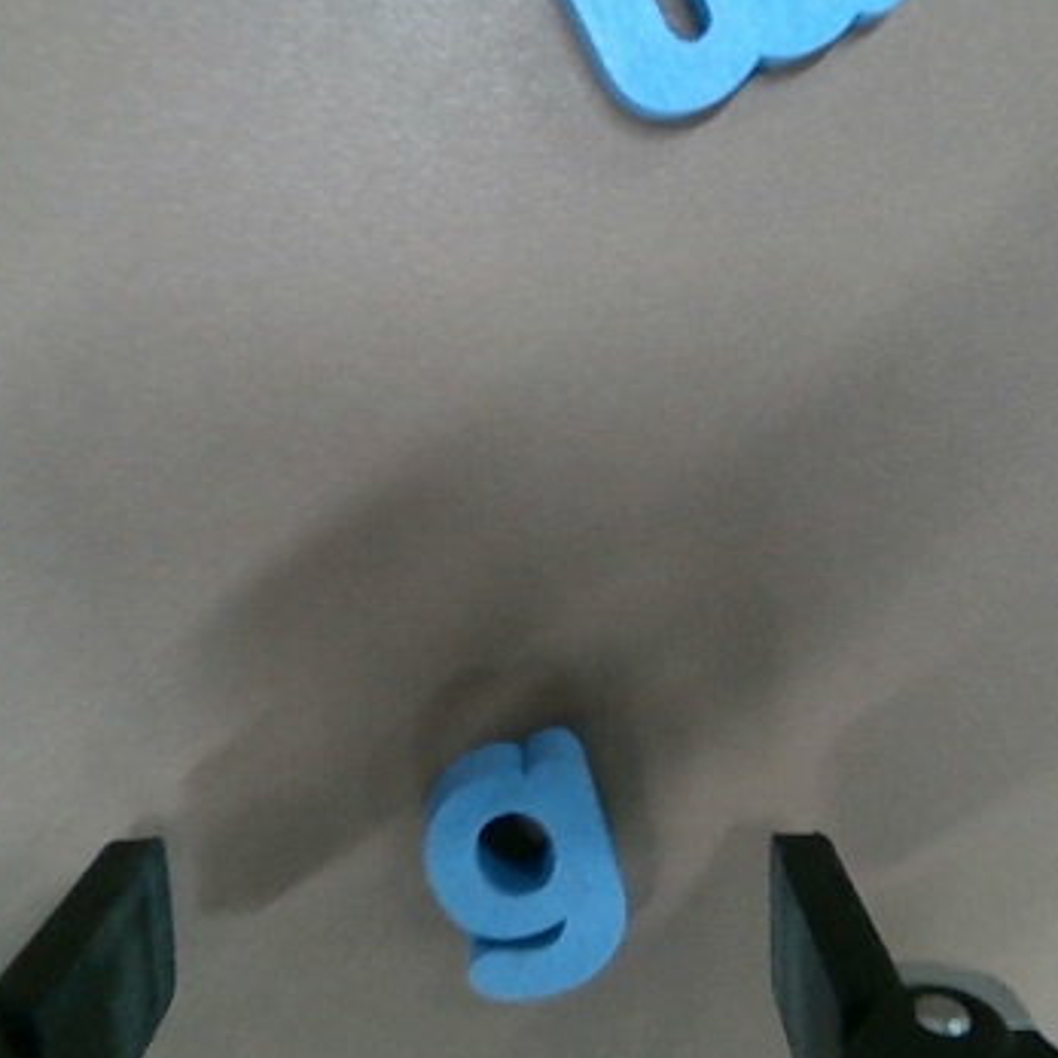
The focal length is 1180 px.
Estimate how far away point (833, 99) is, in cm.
14.3
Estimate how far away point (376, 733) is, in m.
0.154
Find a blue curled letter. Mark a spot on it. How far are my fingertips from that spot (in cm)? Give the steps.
Where the fingertips would meet: pixel (471, 867), depth ≈ 16.4 cm
Blue curled letter: pixel (519, 852), depth ≈ 15.8 cm
Forward = object depth - fingertip depth = 15.8 - 16.4 = -0.6 cm
Right of the fingertips ≈ 0.7 cm
Down from the fingertips ≈ -0.4 cm
Total distance = √(forward² + right² + down²) = √((-0.6)² + 0.7² + (-0.4)²) = 1.0 cm
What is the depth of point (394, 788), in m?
0.156
